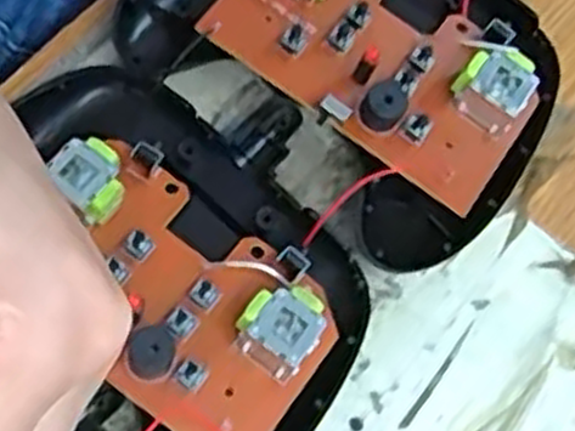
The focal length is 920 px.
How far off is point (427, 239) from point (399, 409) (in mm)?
48

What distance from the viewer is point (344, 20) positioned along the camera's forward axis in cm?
26.5

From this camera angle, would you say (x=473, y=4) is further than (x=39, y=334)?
Yes

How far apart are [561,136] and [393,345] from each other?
8.6 centimetres

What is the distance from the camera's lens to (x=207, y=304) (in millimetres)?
242

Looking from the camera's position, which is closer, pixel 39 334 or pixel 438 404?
pixel 39 334

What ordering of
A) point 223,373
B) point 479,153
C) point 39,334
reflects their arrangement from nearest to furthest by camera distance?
point 39,334, point 223,373, point 479,153

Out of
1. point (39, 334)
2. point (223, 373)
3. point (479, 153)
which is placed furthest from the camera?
point (479, 153)

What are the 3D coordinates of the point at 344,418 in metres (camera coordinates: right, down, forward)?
(0.016, 0.057, 0.258)

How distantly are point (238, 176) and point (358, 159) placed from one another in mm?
37

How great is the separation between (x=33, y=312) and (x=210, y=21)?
5.53 inches

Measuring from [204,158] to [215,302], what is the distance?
0.046 m

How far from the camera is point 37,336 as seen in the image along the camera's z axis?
0.136 metres

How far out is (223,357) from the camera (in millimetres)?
240

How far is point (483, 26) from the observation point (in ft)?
0.916

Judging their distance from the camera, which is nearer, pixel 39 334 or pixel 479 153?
pixel 39 334

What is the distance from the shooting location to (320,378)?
245 millimetres

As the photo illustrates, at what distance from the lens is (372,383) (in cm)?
26.1

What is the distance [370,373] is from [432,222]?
0.151 feet

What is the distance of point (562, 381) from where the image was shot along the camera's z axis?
266 mm

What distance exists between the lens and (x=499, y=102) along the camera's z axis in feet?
0.849

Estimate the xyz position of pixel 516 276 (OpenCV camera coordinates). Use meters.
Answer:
(0.067, 0.018, 0.273)

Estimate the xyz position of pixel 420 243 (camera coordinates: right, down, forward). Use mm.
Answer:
(37, 8, 258)
